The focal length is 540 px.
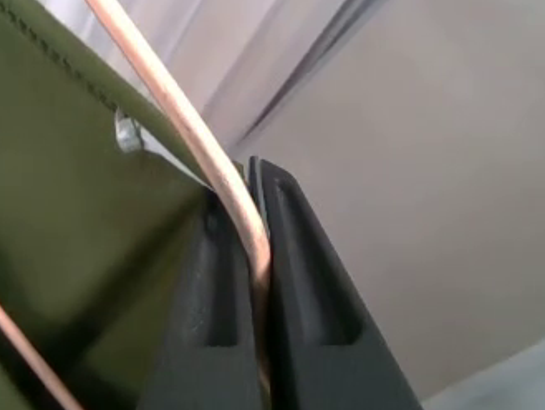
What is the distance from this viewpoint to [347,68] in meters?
1.40

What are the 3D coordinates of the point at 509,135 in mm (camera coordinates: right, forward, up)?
(474, 1143, 142)

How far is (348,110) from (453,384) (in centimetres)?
67.7

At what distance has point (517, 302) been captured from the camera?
3.686 feet

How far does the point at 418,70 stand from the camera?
1271mm

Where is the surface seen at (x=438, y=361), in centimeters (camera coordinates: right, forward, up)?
(35.1, 120.8, -33.5)

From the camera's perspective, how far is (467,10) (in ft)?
3.92

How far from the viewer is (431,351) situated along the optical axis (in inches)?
48.01

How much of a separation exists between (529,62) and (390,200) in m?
0.40

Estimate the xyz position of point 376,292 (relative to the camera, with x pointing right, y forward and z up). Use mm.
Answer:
(240, 1303, -206)

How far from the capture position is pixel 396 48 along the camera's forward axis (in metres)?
1.31

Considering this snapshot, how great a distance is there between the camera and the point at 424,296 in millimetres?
1238

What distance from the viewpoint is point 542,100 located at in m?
1.10

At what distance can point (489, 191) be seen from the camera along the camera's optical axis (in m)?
1.17
